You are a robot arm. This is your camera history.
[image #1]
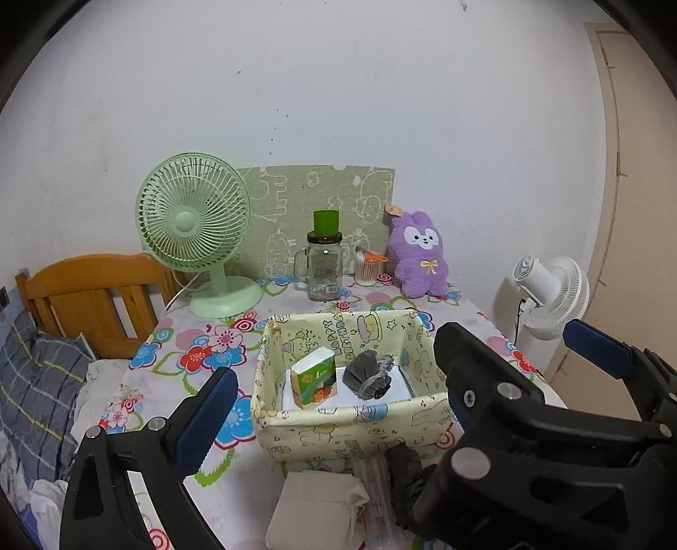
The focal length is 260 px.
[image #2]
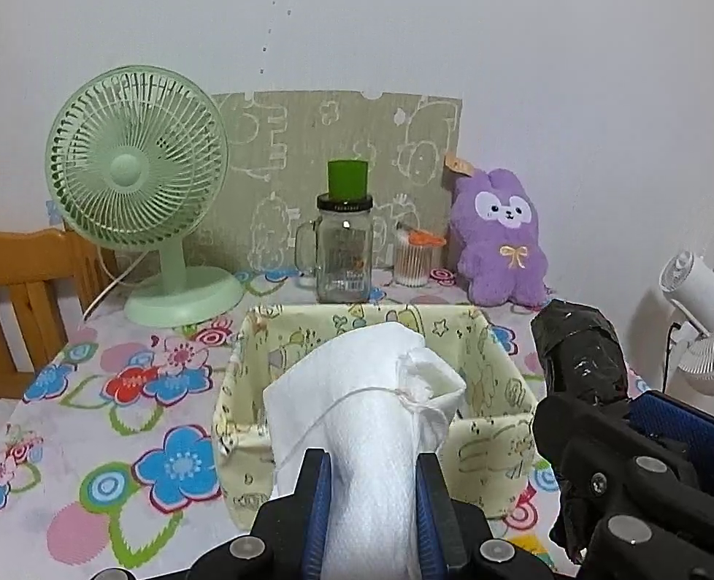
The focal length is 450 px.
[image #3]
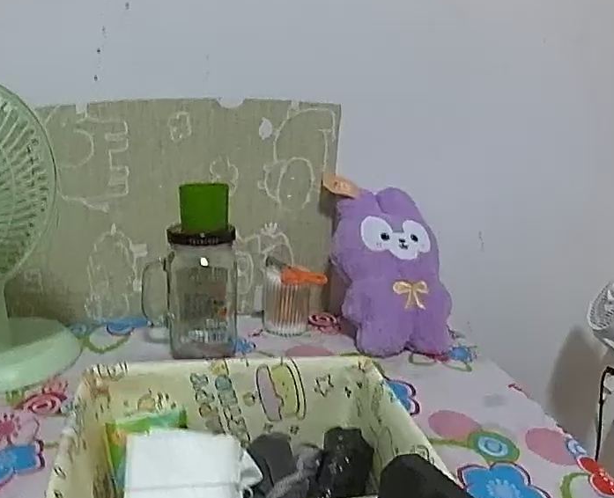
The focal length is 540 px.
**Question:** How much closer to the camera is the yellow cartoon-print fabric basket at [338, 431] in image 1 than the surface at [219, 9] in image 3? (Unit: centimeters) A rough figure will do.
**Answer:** 41 centimetres

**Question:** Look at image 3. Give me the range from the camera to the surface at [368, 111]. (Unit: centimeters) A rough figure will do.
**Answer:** 70 centimetres

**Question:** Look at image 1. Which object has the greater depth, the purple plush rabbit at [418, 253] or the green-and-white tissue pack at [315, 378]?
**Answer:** the purple plush rabbit

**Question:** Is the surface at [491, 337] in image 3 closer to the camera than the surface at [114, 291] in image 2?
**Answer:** no

